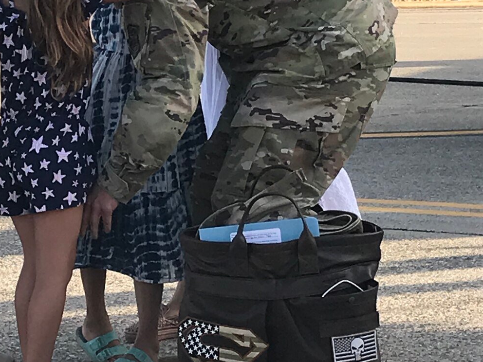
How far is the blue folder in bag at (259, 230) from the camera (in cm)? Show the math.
Opposite edges: (200, 239), (319, 226)
True size ≈ 35.9 cm
Apparent size = √((319 - 200)² + (239 - 226)²) = 120 px
Focal length ≈ 1160 px
Depth = focal length × true size / apparent size = 1160 × 35.9 / 120 = 347.0 cm
